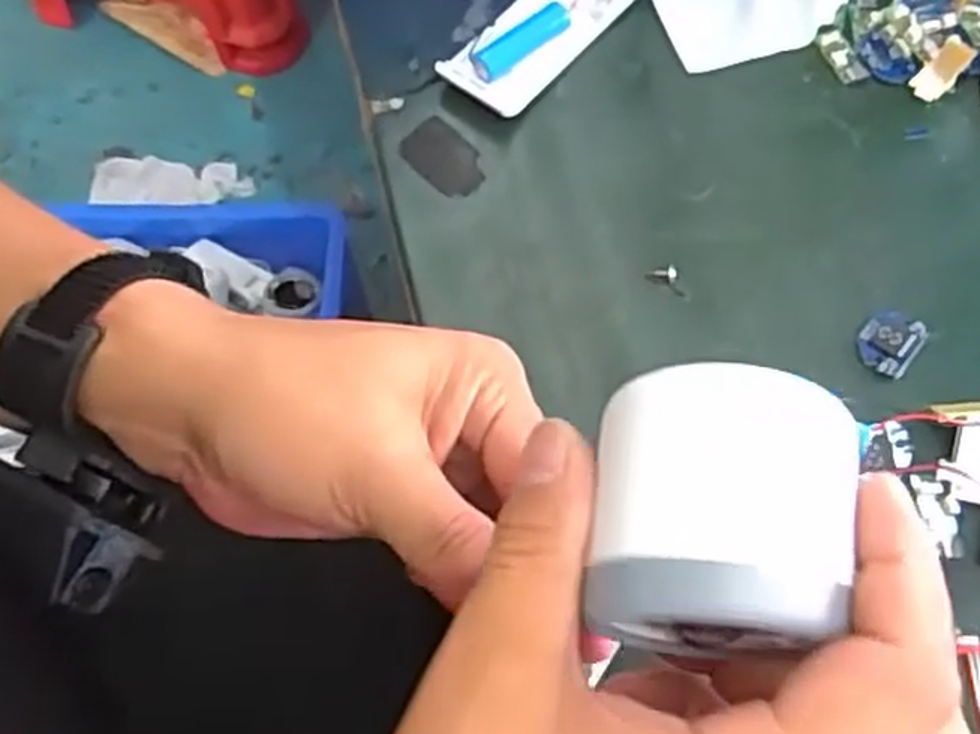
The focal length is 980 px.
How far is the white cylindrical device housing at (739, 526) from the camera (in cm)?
21.7
